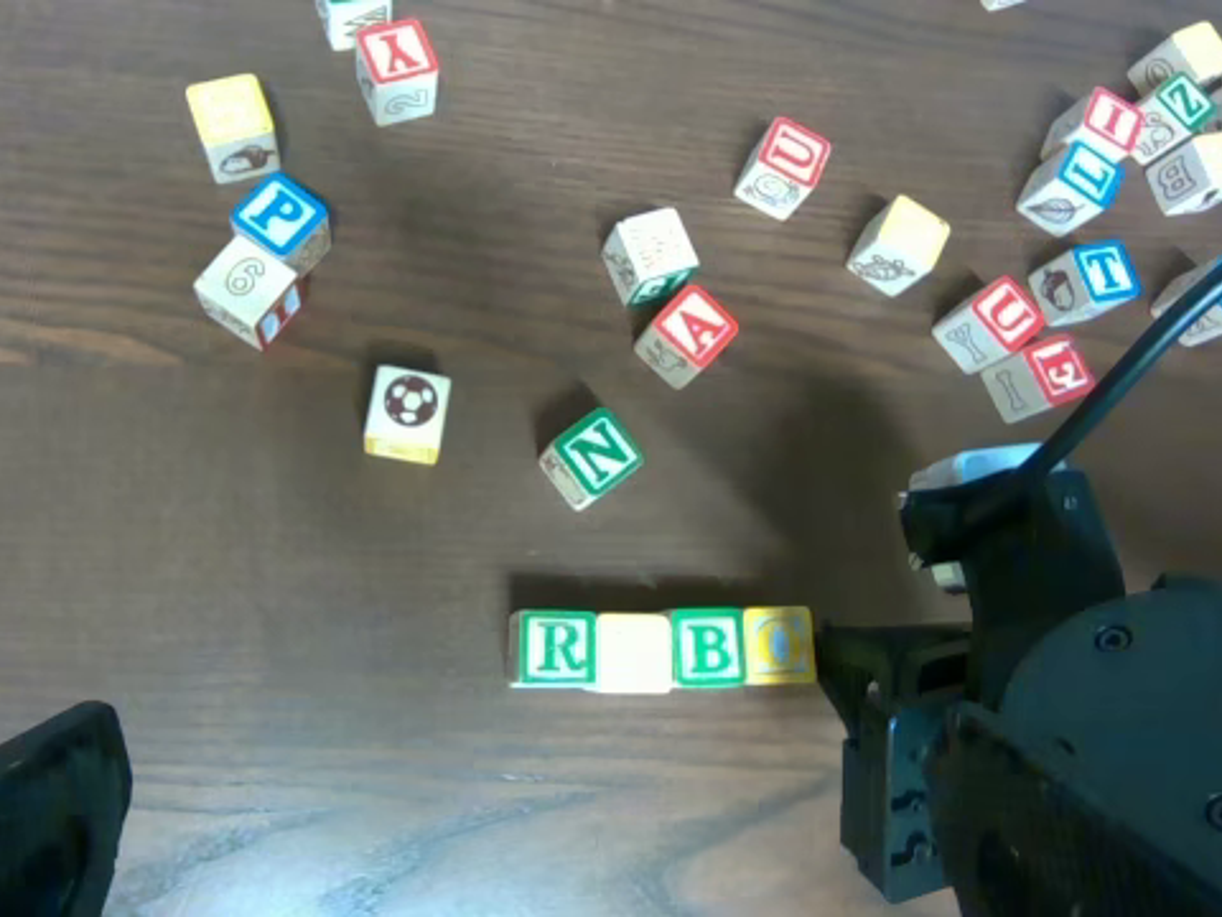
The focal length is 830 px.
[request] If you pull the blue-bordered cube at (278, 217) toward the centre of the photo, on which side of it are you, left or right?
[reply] right
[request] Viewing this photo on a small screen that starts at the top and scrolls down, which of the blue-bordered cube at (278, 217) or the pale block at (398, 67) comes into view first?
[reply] the pale block
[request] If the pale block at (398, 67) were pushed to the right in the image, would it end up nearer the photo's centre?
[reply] yes
